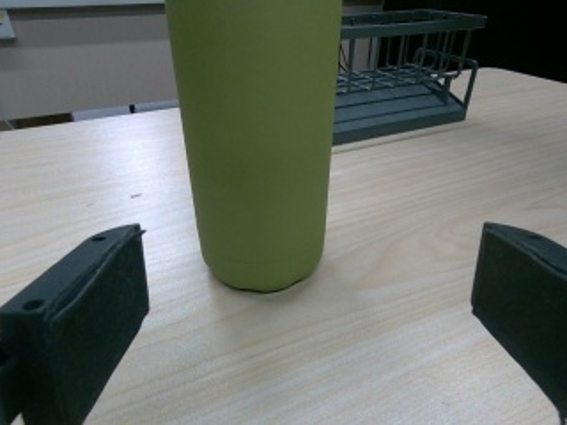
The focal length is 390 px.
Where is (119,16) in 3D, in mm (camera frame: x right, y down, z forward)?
(-569, -680, 1322)

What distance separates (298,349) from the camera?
173 mm

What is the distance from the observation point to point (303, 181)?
0.174 m

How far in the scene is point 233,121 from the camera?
0.501 feet

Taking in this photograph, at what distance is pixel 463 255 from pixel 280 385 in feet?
0.454

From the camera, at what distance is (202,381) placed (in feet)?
0.524

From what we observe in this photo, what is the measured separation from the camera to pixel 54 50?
4.278ft

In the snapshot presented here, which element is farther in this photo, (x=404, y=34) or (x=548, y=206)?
(x=404, y=34)

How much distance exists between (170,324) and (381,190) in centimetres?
18.6

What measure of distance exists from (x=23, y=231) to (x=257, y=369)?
7.45 inches

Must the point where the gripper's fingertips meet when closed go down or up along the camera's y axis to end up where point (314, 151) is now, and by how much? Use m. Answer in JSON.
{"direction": "up", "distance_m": 0.035}

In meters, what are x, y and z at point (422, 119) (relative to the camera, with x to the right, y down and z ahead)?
(0.145, -0.097, 0.403)

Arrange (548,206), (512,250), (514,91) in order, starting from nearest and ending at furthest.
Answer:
1. (512,250)
2. (548,206)
3. (514,91)

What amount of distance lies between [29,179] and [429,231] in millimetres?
310

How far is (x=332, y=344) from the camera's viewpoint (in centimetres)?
17.6

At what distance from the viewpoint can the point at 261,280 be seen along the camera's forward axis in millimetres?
196

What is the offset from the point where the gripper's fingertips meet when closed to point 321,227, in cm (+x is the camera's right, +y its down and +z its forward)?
(1.2, 0.0, 8.9)

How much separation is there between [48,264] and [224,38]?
0.171 m

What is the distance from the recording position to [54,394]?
0.061 meters

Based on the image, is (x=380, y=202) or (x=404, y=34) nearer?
(x=380, y=202)

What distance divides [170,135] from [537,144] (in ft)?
1.200

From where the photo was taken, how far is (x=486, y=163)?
0.338m

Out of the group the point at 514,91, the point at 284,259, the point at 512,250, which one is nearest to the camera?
the point at 512,250

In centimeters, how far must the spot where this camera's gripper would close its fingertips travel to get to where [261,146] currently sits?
6.0

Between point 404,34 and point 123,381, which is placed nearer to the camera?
point 123,381

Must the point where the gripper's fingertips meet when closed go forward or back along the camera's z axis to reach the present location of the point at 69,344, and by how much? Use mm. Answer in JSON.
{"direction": "back", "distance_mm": 50}

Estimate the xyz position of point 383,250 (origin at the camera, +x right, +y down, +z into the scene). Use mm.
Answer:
(61, 23, 235)
